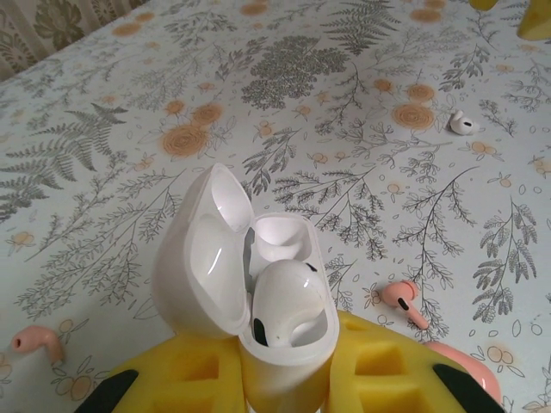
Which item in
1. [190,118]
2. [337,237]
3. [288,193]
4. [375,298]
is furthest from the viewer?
[190,118]

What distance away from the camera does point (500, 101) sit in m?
0.327

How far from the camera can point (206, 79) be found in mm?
380

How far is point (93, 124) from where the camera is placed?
34.3cm

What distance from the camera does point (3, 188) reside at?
0.294m

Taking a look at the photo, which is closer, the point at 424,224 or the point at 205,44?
the point at 424,224

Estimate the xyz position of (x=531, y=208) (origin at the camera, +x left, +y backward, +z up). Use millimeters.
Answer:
(-191, -250, -1)

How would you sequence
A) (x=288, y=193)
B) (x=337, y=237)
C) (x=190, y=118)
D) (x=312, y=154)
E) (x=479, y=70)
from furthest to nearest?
(x=479, y=70) > (x=190, y=118) > (x=312, y=154) > (x=288, y=193) > (x=337, y=237)

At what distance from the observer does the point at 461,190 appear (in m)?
0.264

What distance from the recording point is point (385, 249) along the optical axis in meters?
0.237

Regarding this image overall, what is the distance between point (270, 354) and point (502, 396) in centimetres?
18.5

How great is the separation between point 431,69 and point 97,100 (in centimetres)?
37.1

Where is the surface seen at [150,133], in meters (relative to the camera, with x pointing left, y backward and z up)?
(0.126, -0.328, 0.072)

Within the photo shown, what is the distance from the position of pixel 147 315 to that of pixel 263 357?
0.181m

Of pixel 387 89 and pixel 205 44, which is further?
pixel 205 44

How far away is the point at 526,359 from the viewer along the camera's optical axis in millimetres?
189

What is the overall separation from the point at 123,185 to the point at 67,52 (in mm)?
282

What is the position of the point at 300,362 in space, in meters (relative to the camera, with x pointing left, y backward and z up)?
(-0.004, -0.061, -0.028)

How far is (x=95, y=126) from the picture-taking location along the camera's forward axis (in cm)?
34.0

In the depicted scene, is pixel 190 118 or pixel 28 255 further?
pixel 190 118

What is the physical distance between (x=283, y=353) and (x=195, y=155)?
0.265 metres

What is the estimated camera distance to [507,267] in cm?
22.3

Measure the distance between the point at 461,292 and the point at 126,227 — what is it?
0.801 feet
